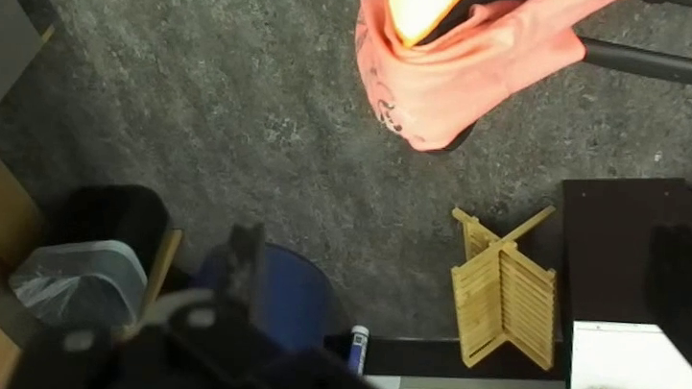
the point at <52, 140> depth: 2.2 metres
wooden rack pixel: <504, 294>
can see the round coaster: nope
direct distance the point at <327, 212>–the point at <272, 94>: 0.5 metres
